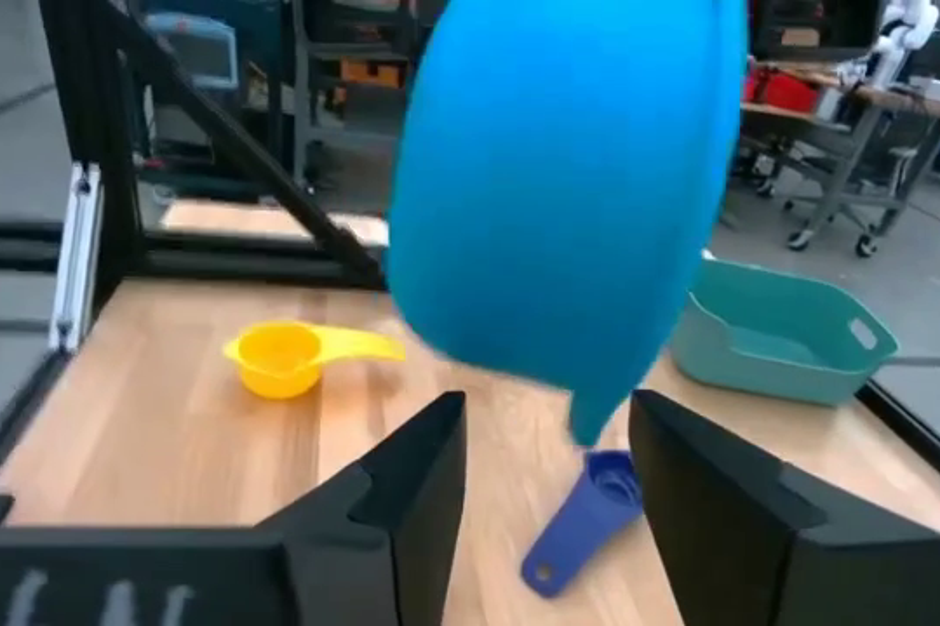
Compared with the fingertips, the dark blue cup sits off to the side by 4.6 cm to the right.
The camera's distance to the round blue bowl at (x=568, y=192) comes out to 8.6 cm.
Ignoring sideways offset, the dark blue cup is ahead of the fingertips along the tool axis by 19.0 cm.
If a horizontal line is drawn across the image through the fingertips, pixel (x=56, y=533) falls below it.
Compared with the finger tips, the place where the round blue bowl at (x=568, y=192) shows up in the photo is higher.
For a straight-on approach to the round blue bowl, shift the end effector 0.1 cm to the right and 4.3 cm up.
